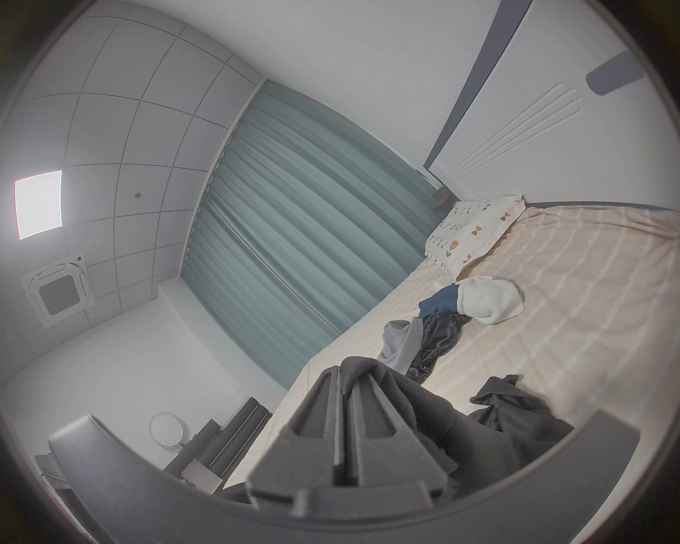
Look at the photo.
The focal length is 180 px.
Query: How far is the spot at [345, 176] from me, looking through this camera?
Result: About 1.55 m
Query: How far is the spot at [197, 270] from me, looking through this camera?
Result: About 2.49 m
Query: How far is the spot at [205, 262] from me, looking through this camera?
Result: About 2.39 m
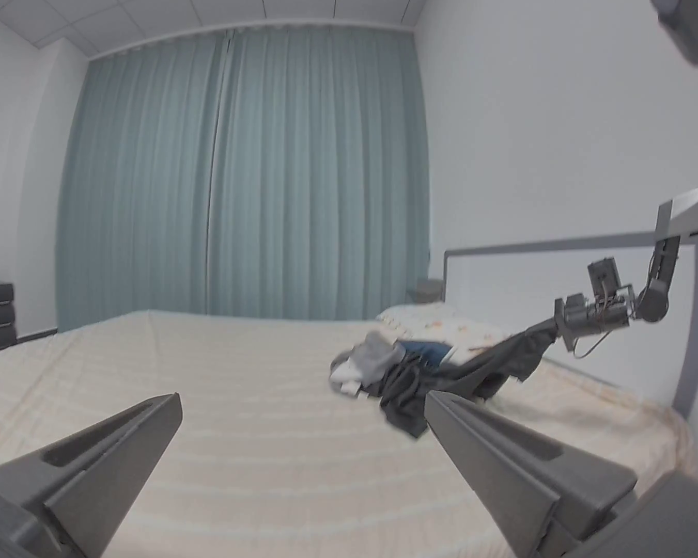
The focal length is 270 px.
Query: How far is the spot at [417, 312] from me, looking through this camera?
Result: About 1.49 m
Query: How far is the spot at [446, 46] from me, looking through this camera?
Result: About 1.49 m
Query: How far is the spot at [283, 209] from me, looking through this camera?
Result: About 1.89 m
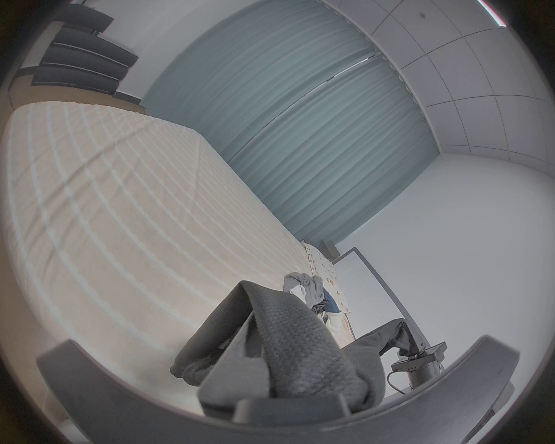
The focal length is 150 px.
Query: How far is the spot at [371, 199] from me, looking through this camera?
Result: About 1.75 m
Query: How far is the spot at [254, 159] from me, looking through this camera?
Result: About 1.60 m
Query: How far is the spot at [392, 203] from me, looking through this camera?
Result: About 1.69 m
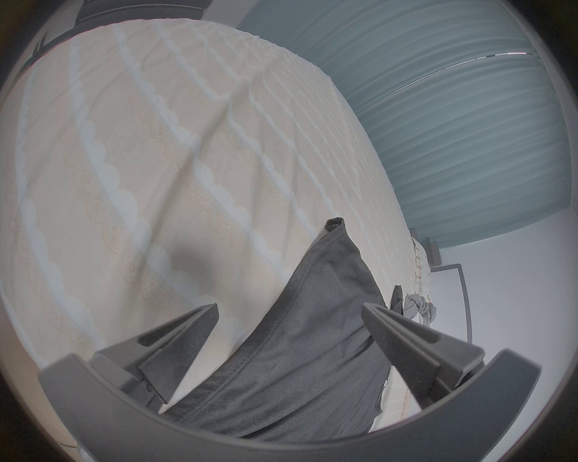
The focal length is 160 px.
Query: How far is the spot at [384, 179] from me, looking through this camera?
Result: About 0.85 m
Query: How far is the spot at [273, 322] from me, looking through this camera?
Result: About 0.14 m
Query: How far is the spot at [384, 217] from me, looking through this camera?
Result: About 0.55 m
